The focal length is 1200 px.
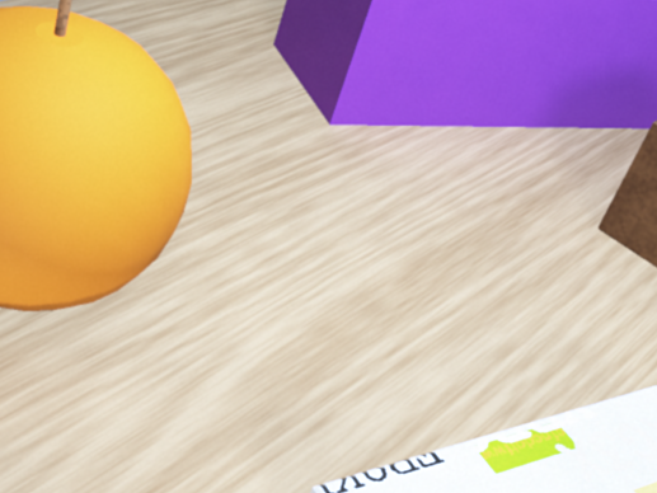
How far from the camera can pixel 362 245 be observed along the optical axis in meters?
0.340

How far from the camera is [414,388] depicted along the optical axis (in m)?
0.298

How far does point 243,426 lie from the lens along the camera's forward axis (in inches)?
10.63

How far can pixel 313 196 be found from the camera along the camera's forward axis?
35.2 cm

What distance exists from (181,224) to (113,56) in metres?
0.077

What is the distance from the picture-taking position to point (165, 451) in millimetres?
257

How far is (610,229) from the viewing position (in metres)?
0.381

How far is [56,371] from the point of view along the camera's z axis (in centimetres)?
26.6

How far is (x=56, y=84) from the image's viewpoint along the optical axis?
0.794 feet

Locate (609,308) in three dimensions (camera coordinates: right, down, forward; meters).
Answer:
(0.082, 0.018, 0.351)

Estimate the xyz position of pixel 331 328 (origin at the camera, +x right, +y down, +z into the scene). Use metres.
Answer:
(0.001, 0.021, 0.306)

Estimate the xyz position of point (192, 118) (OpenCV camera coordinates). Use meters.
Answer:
(-0.042, -0.039, 0.367)

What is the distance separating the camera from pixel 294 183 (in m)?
0.355
